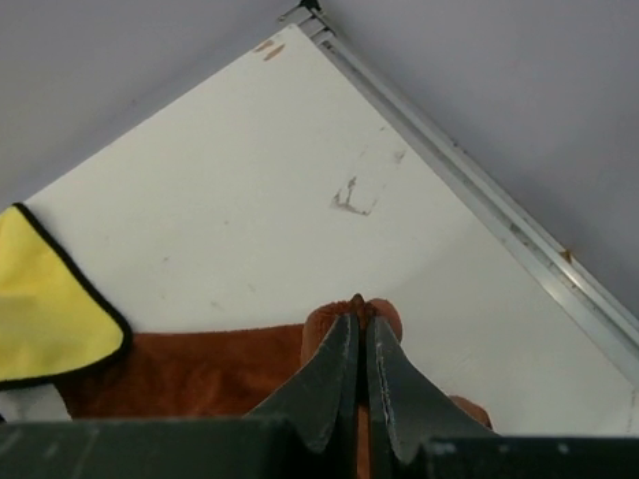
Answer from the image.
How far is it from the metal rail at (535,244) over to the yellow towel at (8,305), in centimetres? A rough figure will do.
Best guess: 56 centimeters.
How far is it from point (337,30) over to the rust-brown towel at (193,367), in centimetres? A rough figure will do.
Best guess: 45 centimeters.
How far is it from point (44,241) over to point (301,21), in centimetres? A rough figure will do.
Best guess: 41 centimeters.
